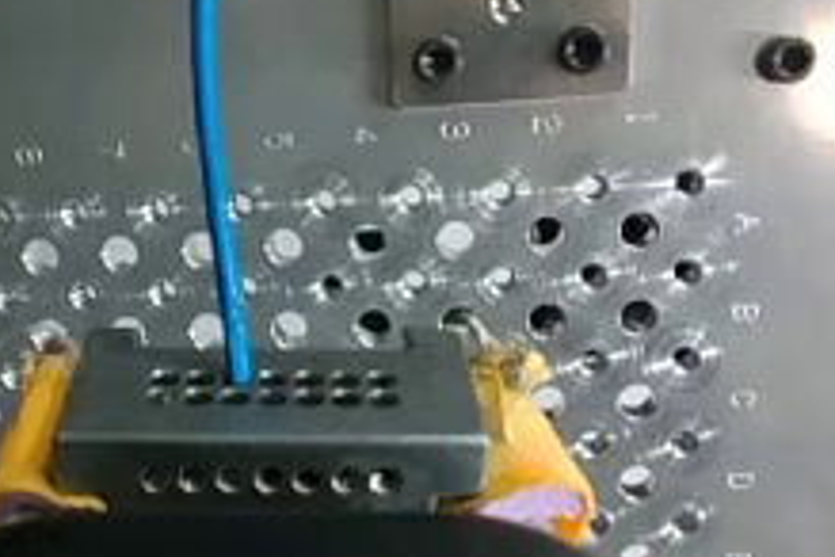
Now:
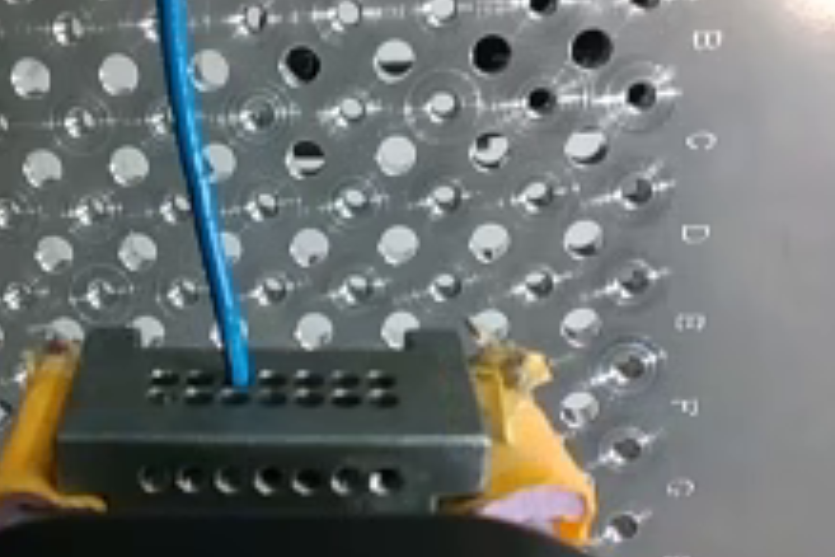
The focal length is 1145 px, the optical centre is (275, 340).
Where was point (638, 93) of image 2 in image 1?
[681, 354]
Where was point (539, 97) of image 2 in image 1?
[590, 355]
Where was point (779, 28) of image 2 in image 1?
[810, 302]
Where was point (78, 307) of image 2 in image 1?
hidden
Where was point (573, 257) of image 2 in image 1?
[624, 499]
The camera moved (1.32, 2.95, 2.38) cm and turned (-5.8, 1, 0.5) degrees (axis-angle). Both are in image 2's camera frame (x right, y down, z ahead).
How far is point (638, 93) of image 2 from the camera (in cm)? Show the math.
In image 1: (681, 354)
Lens distortion: small
Without the rotation = (681, 354) rotated by (5.8, -1, -0.5) degrees = (660, 235)
Parallax in y = 235 - 93 = 142 px
Pixels from centre = 235 - 340 = -105 px
Depth = (focal length * move down - pixels from centre * move ahead) / parallax = (1145 * 2.95 - (-105) * 2.38) / 142 = (3377.75 - (-249.9)) / 142 = 3627.65 / 142 = 25.5 cm
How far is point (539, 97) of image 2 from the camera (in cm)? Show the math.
In image 1: (590, 355)
Lens distortion: small
Without the rotation = (590, 355) rotated by (5.8, -1, -0.5) degrees = (569, 236)
Parallax in y = 236 - 97 = 139 px
Pixels from centre = 236 - 340 = -104 px
Depth = (focal length * move down - pixels from centre * move ahead) / parallax = (1145 * 2.95 - (-104) * 2.38) / 139 = (3377.75 - (-247.52)) / 139 = 3625.27 / 139 = 26.1 cm
